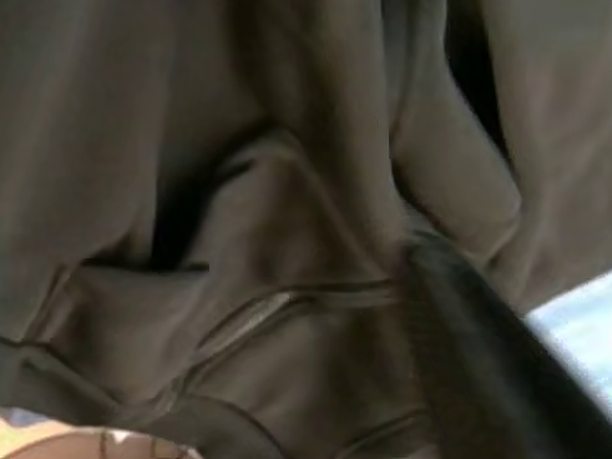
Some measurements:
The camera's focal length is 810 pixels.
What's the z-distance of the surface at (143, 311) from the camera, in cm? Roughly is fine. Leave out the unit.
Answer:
32
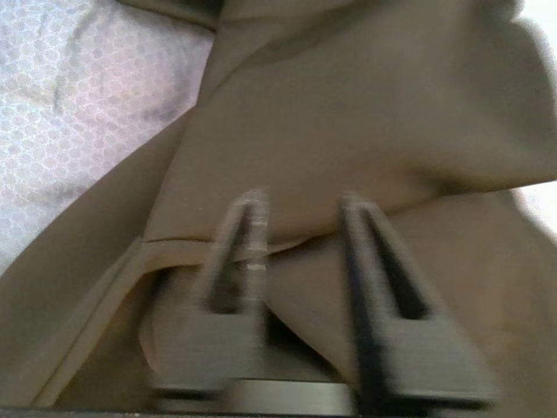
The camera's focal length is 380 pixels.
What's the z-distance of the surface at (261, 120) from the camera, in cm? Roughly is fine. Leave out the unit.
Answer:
20
